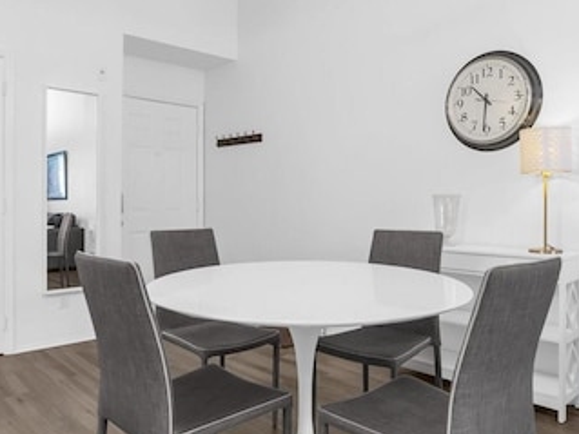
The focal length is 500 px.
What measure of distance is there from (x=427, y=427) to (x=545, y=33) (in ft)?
7.41

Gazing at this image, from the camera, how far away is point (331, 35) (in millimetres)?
3764

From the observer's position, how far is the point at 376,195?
351 centimetres

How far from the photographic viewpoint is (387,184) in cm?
344

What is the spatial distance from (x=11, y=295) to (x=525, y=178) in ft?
10.9

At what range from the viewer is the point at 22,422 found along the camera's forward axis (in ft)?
7.81

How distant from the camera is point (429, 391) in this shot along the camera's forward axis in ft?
5.19

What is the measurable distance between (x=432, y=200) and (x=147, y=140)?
270cm

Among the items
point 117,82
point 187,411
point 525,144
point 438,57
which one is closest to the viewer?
point 187,411

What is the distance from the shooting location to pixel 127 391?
1.40 meters

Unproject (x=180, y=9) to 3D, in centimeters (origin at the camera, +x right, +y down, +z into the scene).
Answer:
(-91, -174, 418)

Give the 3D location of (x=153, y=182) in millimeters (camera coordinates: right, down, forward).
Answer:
(-1260, -323, 4643)

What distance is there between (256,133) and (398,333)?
262cm

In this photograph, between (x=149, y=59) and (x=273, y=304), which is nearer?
(x=273, y=304)

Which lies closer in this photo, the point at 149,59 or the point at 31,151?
the point at 31,151

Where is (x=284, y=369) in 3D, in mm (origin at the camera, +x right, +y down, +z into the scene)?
(-35, 945, 3157)

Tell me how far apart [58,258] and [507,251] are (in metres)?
2.97

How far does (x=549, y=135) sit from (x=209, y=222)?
321 cm

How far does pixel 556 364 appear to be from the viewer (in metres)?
2.74

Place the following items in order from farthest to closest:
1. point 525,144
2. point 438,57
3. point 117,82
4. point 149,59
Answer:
point 149,59
point 117,82
point 438,57
point 525,144

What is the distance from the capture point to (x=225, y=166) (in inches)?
186

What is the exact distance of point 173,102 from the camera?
474 cm
